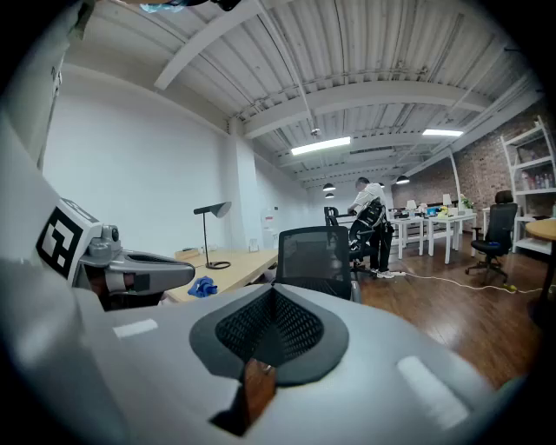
Which lies at a shorter distance from the camera: the cloth at pixel [203, 286] or the spot at pixel [280, 183]? Tell me briefly.
Going with the cloth at pixel [203, 286].
Which is closer to where the photo was taken from, the spot at pixel [273, 175] or the spot at pixel [202, 270]? Tell me briefly.
The spot at pixel [202, 270] is nearer the lens.
In terms of depth, which comes first from the camera: the spot at pixel [173, 170] or the spot at pixel [287, 155]? Tell me briefly.
It's the spot at pixel [173, 170].
What's the depth of the spot at pixel [264, 241] in this frame? Roughly is fine. Tell me briefly.
Looks like 9 feet.
